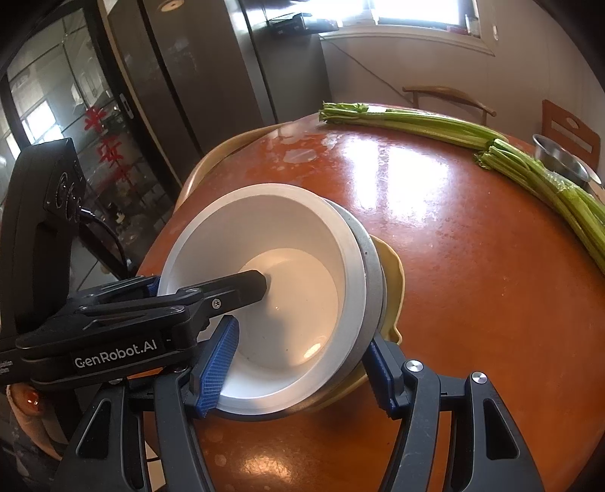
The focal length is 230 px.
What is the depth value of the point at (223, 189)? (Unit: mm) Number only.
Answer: 365
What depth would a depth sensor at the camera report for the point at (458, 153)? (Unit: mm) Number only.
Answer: 315
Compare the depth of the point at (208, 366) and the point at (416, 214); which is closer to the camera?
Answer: point at (208, 366)
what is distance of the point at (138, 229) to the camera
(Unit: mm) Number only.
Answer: 1175
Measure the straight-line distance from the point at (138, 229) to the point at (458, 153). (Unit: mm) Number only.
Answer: 1524
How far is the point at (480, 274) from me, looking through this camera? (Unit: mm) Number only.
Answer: 183
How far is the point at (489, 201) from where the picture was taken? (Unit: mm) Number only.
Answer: 237
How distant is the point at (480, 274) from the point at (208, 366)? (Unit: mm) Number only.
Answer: 243
